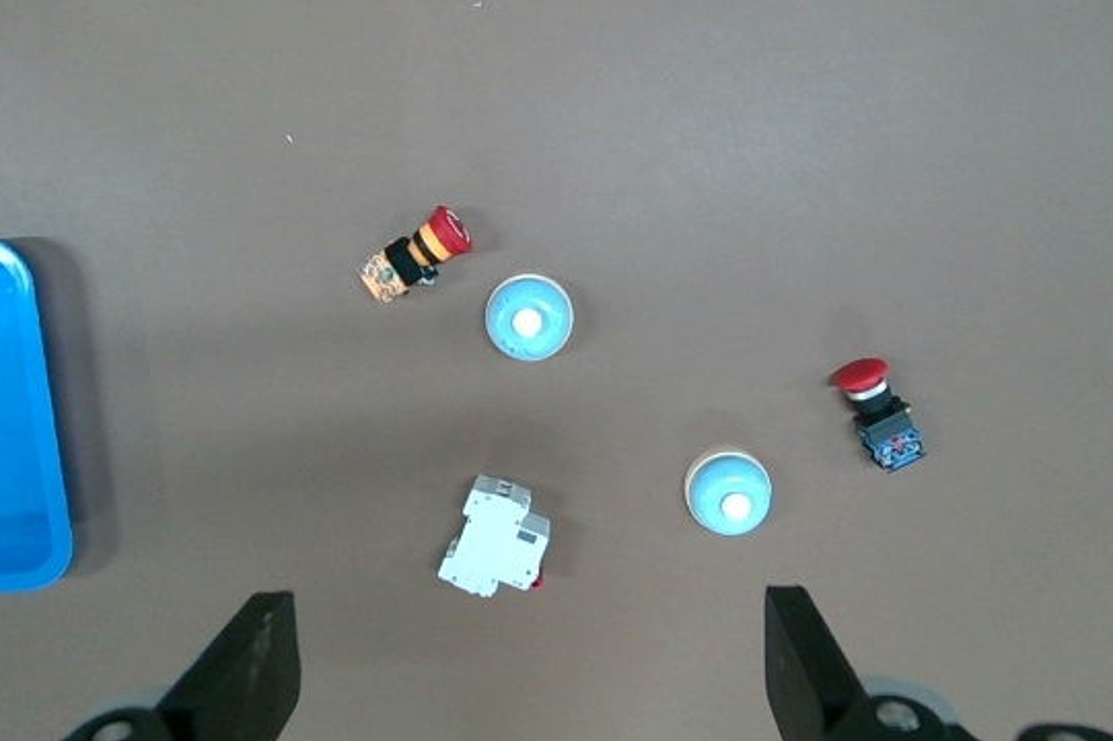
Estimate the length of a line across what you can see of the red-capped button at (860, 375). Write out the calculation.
Real size ≈ 3.7 cm
Endpoints: (838, 384), (888, 364)
Apparent size = sqrt((888 - 838)^2 + (384 - 364)^2) = 54 px
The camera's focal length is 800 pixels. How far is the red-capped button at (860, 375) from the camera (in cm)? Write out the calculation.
Distance from the camera = focal length * real size / apparent size = 800 * 3.7 / 54 = 54.8 cm
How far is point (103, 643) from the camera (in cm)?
62.9
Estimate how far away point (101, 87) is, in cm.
57.1
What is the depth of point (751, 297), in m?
0.587
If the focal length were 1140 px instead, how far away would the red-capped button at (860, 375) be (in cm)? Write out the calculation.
Distance from the camera = focal length * real size / apparent size = 1140 * 3.7 / 54 = 78.1 cm
